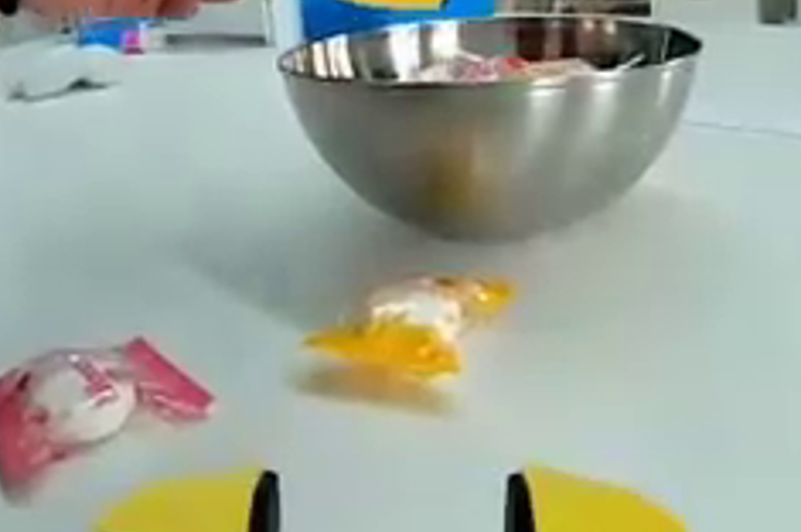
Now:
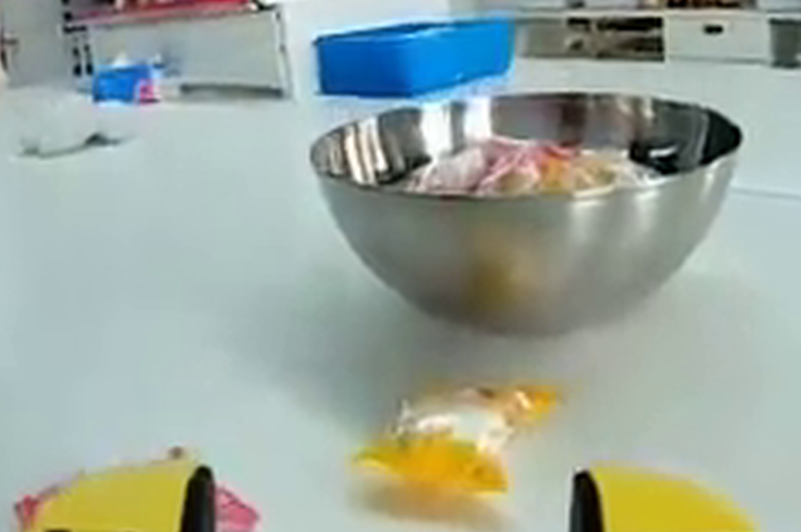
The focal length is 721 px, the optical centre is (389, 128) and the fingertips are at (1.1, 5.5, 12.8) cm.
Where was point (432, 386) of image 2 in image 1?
[390, 279]
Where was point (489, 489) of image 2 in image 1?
[442, 372]
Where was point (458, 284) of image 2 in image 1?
[417, 176]
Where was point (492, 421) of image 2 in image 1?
[448, 307]
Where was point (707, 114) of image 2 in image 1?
[669, 31]
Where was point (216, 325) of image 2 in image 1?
[186, 242]
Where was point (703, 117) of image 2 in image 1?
[666, 33]
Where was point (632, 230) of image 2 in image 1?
[589, 126]
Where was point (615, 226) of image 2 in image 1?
[572, 121]
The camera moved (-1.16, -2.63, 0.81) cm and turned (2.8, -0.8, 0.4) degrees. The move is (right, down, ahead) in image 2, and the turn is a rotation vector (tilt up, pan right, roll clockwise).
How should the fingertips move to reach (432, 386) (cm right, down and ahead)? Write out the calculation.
Match in image 1: (390, 279)
Lens distortion: too large to triangulate
Depth by eye ≈ 28.6 cm
Right of the camera ≈ 1.8 cm
Down from the camera ≈ 10.7 cm
From the fingertips = (right, down, depth) - fingertips = (1.8, 10.7, 28.6) - (1.1, 5.5, 12.8) = (0.7, 5.2, 15.8) cm
Between the fingers? no
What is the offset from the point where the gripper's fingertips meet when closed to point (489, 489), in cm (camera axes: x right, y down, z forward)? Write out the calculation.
Match in image 1: (442, 372)
Lens distortion: too large to triangulate
Depth by eye ≈ 20.5 cm
Right of the camera ≈ 3.1 cm
Down from the camera ≈ 11.3 cm
From the fingertips = (right, down, depth) - fingertips = (3.1, 11.3, 20.5) - (1.1, 5.5, 12.8) = (2.0, 5.8, 7.7) cm
Between the fingers? no
